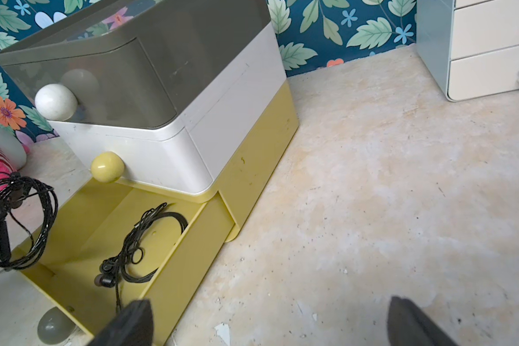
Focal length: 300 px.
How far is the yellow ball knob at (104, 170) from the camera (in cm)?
27.2
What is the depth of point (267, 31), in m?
0.33
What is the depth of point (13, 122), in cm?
70.0
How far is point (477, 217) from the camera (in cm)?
25.6
